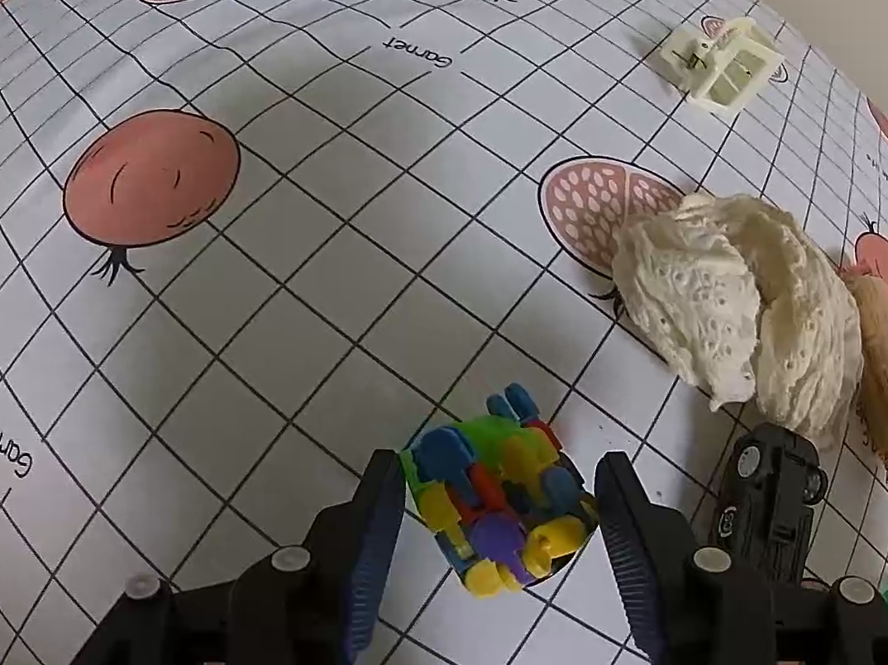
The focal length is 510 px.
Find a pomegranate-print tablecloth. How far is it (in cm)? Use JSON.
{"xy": [249, 280], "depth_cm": 13.7}
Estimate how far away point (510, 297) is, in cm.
15.7
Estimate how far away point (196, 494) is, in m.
0.11
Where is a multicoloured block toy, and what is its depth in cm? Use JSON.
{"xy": [498, 495], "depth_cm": 10.2}
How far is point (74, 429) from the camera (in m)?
0.11
